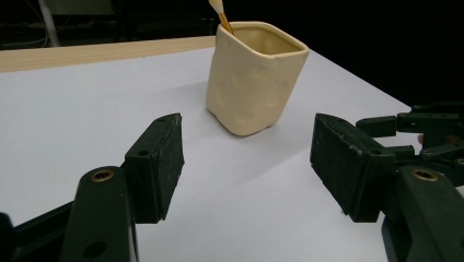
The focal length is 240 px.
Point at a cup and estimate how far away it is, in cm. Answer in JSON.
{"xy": [259, 56], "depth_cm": 21.9}
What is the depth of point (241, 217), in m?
0.214
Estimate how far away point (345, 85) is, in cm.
46.8
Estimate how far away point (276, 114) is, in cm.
29.4
